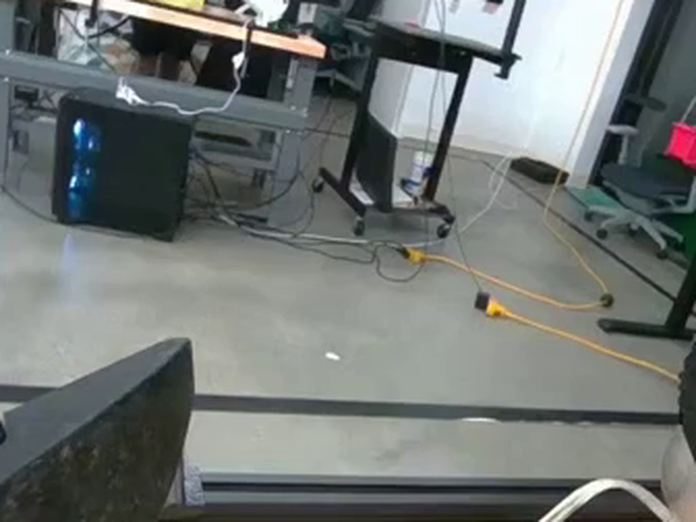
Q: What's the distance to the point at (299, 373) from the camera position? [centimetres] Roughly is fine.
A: 193 centimetres
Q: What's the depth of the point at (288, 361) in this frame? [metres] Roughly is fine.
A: 1.97 metres
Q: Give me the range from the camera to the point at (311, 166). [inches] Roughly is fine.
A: 148 inches
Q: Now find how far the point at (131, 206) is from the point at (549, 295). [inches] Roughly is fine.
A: 70 inches
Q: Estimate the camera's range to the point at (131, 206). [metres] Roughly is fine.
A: 2.59 metres
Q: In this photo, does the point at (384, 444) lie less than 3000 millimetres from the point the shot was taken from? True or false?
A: true
